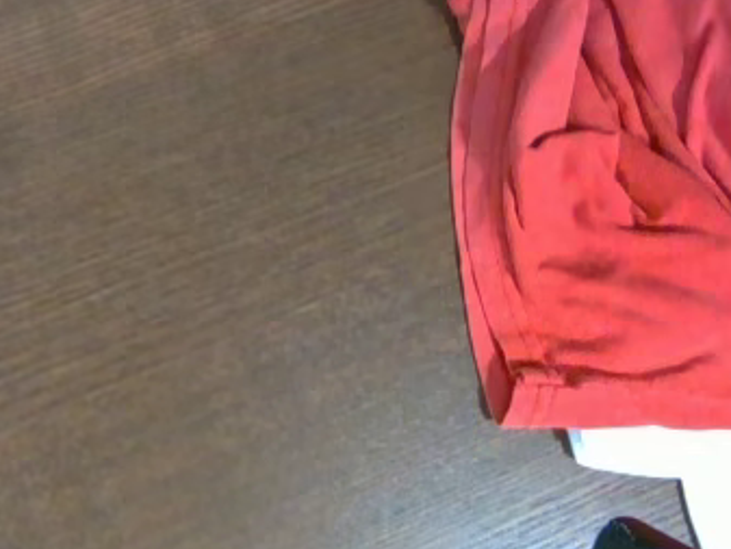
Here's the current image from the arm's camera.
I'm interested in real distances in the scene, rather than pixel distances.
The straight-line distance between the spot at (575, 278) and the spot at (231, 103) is 145 millimetres.
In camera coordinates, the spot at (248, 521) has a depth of 246 millimetres.
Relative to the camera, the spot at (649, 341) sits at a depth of 274 millimetres.
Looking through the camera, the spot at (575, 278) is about 274 millimetres away.
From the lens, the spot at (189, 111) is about 263 millimetres away.
